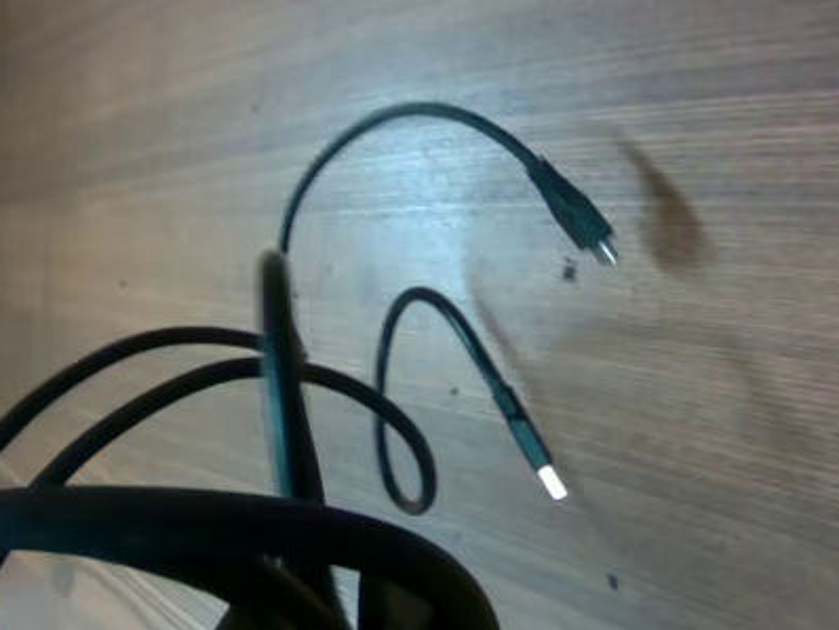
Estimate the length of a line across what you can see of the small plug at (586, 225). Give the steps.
Real size ≈ 6.2 cm
Endpoints: (537, 164), (617, 265)
Apparent size = √((617 − 537)² + (265 − 164)²) = 129 px
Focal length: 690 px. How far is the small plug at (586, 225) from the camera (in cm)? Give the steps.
Depth = focal length × real size ÷ apparent size = 690 × 6.2 ÷ 129 = 33.2 cm
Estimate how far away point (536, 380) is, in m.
0.330
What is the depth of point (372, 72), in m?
0.391
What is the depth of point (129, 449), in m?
0.569
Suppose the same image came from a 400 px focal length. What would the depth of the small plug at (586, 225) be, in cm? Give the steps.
Depth = focal length × real size ÷ apparent size = 400 × 6.2 ÷ 129 = 19.2 cm
